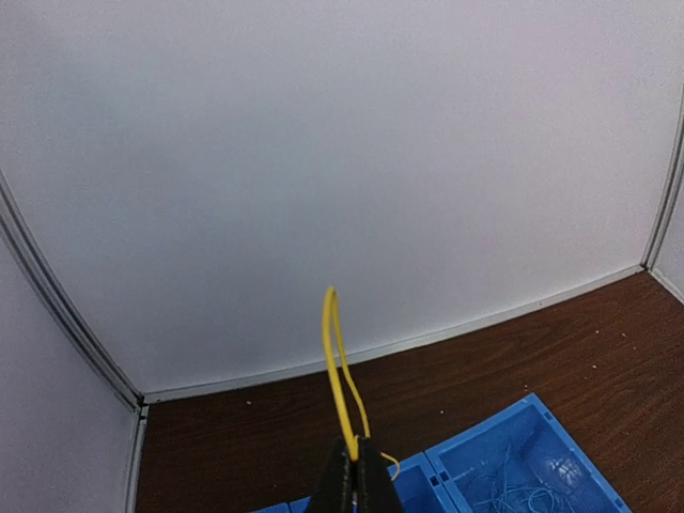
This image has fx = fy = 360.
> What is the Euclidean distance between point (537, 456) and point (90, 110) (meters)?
About 0.696 m apart.
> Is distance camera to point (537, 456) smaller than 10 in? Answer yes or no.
No
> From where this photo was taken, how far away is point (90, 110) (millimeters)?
I'd estimate 325 mm.
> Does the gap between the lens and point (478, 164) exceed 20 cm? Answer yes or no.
Yes
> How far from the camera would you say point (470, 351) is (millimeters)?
Estimated at 583 mm.
